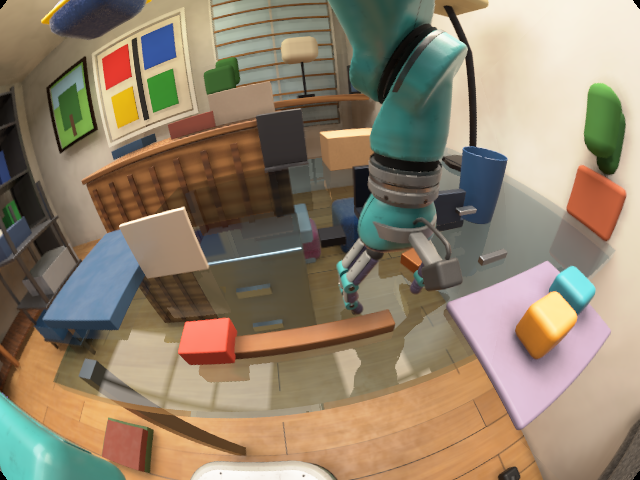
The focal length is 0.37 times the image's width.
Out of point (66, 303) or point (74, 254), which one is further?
point (74, 254)

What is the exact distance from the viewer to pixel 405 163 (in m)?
0.149

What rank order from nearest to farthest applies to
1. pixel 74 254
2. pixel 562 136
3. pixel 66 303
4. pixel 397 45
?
pixel 397 45 < pixel 66 303 < pixel 562 136 < pixel 74 254

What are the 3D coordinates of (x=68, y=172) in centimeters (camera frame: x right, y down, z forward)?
(-316.4, -84.9, 168.5)

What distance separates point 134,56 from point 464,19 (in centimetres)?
256.6

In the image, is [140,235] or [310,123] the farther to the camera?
[310,123]

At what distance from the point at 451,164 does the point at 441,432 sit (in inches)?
37.74

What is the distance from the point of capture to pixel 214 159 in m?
0.744

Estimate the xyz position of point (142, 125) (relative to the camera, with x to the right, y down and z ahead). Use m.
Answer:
(-1.729, -1.115, 1.671)

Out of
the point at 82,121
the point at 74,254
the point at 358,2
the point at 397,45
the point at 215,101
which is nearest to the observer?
the point at 358,2

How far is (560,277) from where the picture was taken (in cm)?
18.6

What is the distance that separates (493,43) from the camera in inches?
17.01

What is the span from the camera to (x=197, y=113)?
1.842m

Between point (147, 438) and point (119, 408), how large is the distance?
0.296 m

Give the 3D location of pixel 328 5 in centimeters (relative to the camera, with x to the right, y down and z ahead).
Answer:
(7.7, -211.5, 139.7)

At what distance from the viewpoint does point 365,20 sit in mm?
84

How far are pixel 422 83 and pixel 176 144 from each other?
0.832 metres

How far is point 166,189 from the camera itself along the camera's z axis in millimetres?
761

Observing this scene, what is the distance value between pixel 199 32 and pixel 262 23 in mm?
610

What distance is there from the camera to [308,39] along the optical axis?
1.274m

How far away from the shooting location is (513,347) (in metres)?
0.171

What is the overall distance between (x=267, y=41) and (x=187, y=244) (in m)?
2.139
